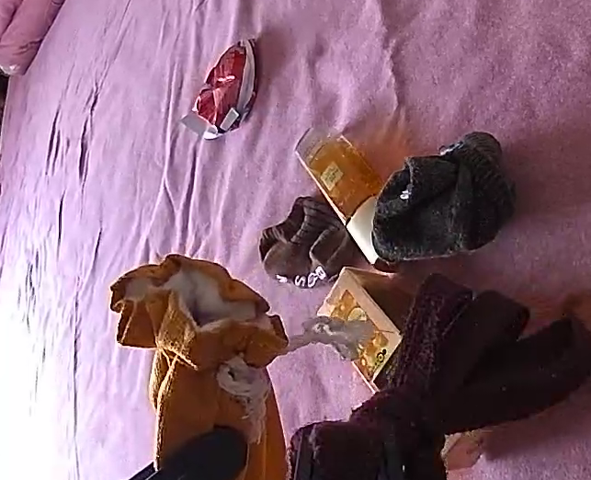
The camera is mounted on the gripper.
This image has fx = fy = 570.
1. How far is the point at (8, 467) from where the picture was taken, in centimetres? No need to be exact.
108 centimetres
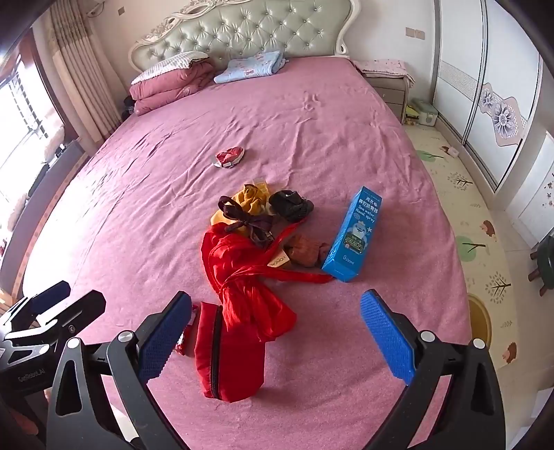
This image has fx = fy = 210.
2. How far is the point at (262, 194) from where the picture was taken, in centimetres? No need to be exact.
38 centimetres
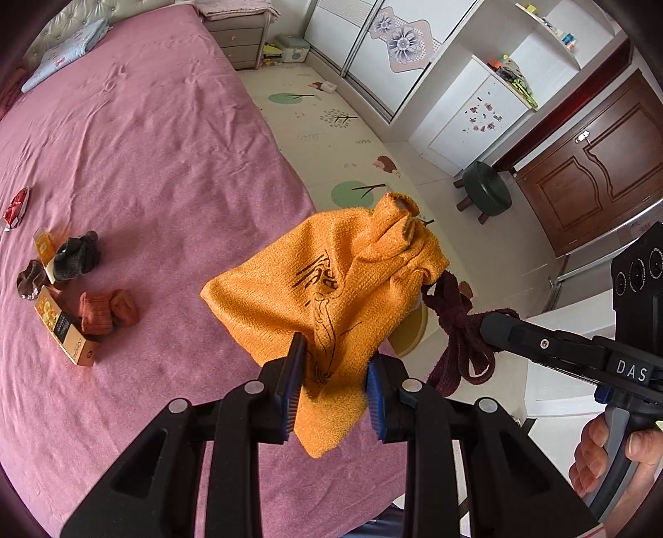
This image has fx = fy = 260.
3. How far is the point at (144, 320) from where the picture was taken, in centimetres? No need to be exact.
24 centimetres
